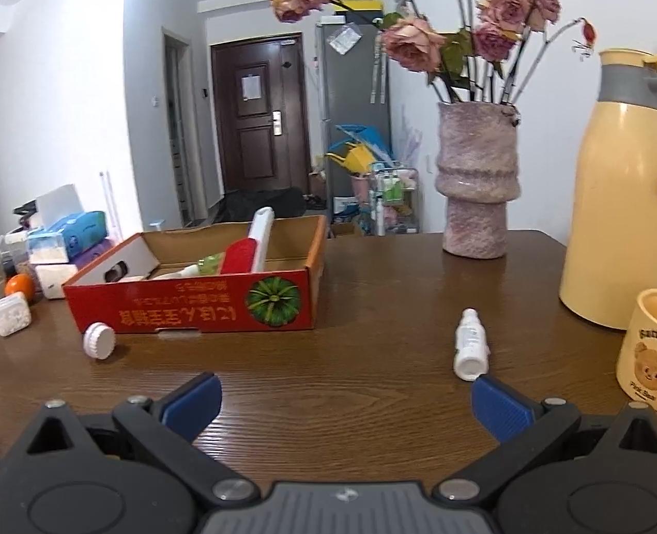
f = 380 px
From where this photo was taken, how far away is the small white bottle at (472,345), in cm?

31 cm

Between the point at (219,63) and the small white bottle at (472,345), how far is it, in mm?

4947 mm

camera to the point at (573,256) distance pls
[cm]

38 cm

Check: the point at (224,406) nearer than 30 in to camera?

yes

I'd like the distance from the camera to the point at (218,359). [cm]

37 cm

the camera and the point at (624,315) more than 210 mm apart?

yes

